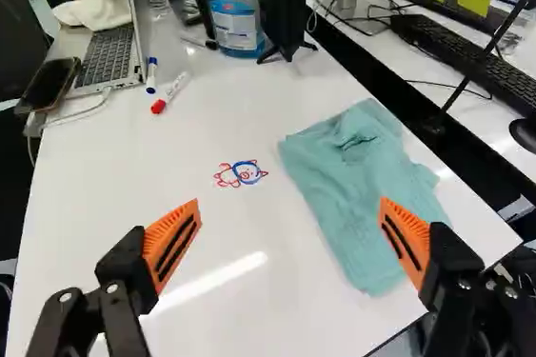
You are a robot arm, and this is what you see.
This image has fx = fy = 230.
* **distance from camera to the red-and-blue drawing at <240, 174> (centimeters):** 35.1
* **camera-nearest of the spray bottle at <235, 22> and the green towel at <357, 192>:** green towel
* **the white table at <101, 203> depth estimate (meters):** 0.322
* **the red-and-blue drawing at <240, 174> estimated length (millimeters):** 81
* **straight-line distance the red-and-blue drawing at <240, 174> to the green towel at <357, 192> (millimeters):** 174
